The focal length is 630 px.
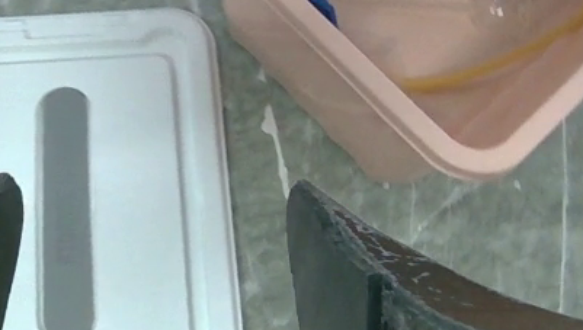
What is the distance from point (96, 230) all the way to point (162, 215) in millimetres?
44

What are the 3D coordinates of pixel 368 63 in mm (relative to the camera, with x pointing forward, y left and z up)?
(318, -37, 51)

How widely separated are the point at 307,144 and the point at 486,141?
0.137 m

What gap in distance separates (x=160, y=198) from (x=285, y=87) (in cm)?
12.1

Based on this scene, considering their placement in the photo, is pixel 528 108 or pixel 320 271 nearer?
pixel 320 271

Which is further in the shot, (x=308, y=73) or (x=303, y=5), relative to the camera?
(x=308, y=73)

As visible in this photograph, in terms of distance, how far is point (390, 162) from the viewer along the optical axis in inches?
15.64

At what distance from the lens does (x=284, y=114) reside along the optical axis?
458 millimetres

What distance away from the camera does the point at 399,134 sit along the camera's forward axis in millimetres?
320

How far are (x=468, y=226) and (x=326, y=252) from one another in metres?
0.368

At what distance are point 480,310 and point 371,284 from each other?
1.5 cm

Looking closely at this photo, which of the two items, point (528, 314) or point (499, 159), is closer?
point (528, 314)

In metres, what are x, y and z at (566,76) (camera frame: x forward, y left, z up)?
(0.348, -0.138, 0.047)

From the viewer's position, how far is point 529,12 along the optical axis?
51.2 centimetres

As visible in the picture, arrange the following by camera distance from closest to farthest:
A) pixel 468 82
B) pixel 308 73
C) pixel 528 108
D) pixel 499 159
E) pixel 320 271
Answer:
pixel 320 271 < pixel 499 159 < pixel 528 108 < pixel 308 73 < pixel 468 82

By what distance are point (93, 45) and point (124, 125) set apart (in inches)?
2.58

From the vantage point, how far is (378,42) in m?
0.482

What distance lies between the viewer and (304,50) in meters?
0.360

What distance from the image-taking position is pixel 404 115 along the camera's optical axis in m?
0.314

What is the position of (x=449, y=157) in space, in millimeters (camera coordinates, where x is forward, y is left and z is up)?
(312, -72, 4)

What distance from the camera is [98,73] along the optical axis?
424 mm

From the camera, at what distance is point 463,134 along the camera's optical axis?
438mm

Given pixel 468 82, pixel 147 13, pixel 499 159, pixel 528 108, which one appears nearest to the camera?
pixel 499 159
